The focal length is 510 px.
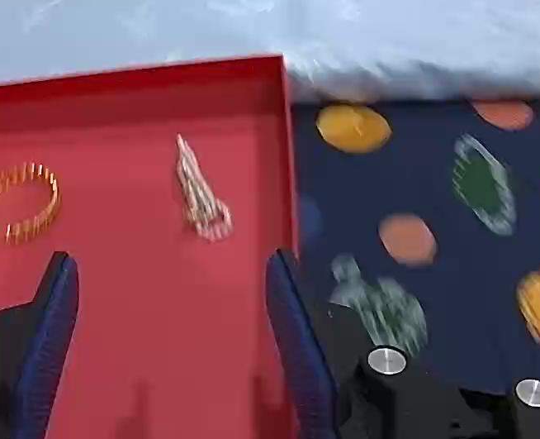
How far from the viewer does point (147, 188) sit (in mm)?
311

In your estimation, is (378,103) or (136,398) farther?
(378,103)

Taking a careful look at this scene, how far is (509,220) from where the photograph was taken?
0.281 m

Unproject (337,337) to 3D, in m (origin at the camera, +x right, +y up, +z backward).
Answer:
(0.013, -0.022, -0.092)

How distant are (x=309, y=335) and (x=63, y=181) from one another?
268mm

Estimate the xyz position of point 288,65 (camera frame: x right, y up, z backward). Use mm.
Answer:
(14, 99, -324)

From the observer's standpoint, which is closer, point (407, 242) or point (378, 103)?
point (407, 242)

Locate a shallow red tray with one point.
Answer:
(281, 162)

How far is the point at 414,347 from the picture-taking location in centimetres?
24.2

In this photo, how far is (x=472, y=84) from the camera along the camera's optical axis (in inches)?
12.80

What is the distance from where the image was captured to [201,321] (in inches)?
10.15

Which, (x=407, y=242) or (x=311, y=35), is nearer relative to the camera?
(x=407, y=242)

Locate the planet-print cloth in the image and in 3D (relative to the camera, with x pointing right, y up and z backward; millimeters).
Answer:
[499,245], at (132, -18, -273)

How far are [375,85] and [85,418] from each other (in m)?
0.263

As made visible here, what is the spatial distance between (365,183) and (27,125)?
0.778 ft

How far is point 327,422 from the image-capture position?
0.075 metres

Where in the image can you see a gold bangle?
(21, 204)

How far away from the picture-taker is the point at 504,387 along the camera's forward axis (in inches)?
8.86

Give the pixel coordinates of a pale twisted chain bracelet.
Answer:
[199,195]

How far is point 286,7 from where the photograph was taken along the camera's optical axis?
0.361 meters

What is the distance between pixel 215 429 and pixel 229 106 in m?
0.202
